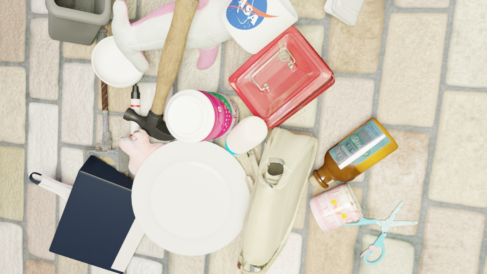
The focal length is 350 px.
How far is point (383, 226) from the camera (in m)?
0.634
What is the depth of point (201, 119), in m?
0.590
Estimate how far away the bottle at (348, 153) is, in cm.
61.5
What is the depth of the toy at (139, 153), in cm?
72.8
